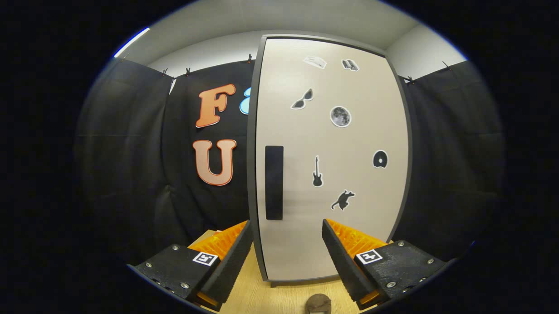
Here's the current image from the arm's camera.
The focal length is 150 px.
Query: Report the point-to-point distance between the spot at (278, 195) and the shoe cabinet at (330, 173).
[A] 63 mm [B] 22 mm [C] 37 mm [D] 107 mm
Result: [D]
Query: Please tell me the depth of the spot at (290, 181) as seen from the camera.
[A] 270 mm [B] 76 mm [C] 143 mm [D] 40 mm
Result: [A]
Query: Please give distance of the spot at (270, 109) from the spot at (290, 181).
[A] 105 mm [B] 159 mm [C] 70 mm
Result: [B]
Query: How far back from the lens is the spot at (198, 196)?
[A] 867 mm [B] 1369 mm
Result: [A]
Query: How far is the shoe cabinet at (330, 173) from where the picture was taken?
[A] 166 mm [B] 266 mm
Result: [B]
